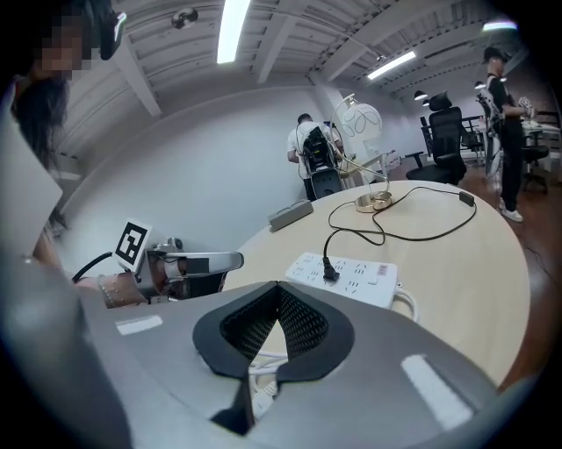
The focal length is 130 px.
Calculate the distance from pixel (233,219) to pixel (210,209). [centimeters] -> ~29.7 cm
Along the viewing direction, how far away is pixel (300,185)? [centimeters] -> ~187.7 cm
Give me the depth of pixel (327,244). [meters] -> ~0.349 m
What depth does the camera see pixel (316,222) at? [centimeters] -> ~51.5 cm
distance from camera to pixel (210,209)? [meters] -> ~1.430 m
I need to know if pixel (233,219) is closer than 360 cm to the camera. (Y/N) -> Y
